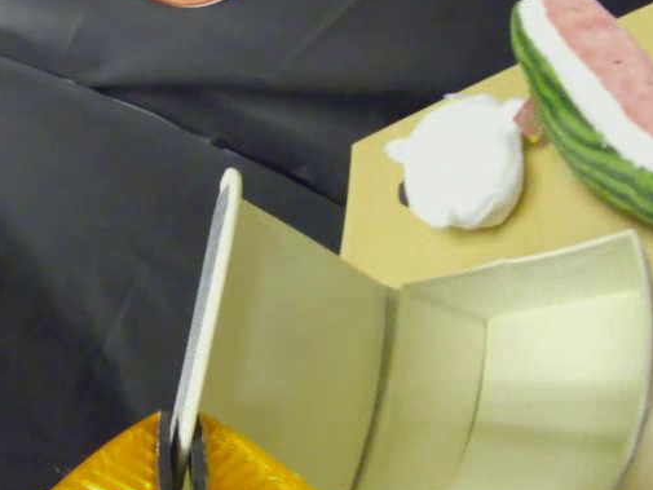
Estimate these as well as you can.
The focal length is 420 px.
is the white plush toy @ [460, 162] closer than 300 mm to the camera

no

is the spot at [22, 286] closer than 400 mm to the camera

no

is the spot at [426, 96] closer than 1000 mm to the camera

yes

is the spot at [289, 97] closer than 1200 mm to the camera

yes

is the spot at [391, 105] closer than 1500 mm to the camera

yes

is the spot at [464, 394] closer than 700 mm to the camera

yes

